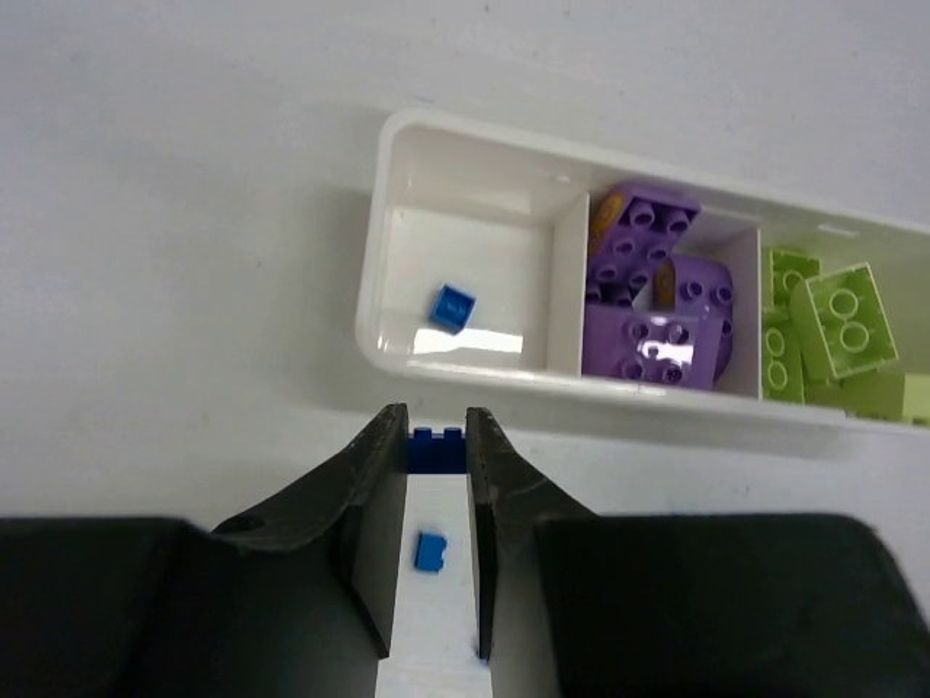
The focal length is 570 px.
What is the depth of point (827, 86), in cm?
33.9
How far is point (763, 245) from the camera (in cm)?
27.8
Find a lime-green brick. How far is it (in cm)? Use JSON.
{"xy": [837, 313], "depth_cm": 26.5}
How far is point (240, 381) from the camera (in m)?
0.237
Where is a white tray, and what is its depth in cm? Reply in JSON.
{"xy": [480, 204], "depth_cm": 25.6}
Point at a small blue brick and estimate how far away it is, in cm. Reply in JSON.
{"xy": [454, 306], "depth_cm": 25.2}
